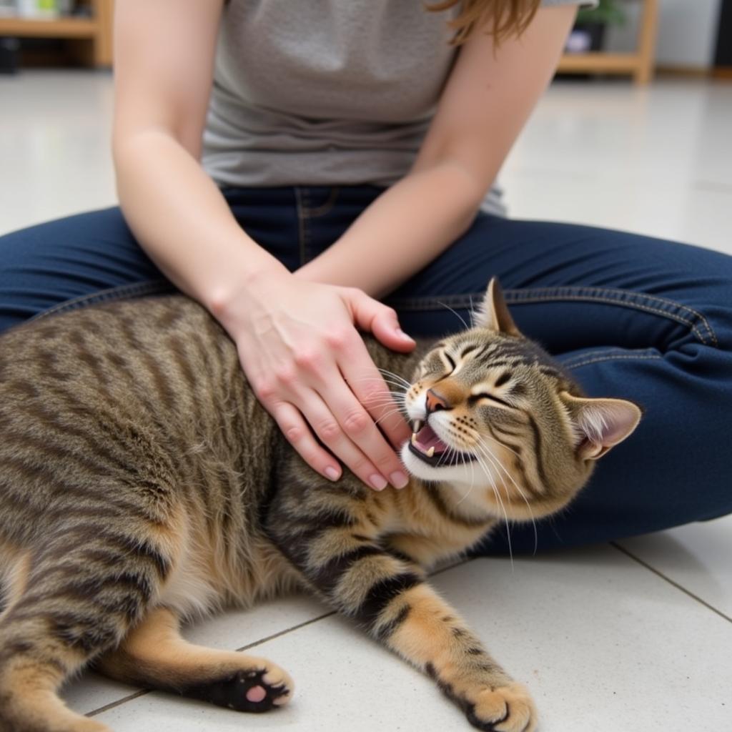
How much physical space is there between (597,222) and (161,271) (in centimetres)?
193

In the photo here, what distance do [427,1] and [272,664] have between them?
1.14 metres

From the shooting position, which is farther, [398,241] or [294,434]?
[398,241]

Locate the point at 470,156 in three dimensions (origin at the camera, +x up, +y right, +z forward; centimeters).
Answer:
(39, 19, 150)

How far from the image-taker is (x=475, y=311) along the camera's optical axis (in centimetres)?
144

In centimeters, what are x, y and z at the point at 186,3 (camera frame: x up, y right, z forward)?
(61, -30, 136)

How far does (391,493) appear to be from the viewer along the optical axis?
1.19m

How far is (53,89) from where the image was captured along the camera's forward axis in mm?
5930

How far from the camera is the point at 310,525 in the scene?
1.13 m

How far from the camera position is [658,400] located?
1219 millimetres

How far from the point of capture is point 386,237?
4.58 ft

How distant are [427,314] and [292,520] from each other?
520 millimetres

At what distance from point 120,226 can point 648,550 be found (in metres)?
1.10

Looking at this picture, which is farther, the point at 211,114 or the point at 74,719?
the point at 211,114

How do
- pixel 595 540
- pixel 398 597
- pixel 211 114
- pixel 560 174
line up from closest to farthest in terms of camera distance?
1. pixel 398 597
2. pixel 595 540
3. pixel 211 114
4. pixel 560 174

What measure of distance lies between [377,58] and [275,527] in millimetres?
851

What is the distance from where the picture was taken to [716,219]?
2.98 metres

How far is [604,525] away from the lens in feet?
4.25

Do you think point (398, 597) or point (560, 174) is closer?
point (398, 597)

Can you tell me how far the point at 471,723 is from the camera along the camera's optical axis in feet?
3.13

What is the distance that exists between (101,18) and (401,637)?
6.89 meters

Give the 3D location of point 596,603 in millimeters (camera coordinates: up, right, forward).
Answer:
(-352, 342, 1206)

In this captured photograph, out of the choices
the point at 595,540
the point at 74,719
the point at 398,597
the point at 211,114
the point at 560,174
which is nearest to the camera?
the point at 74,719
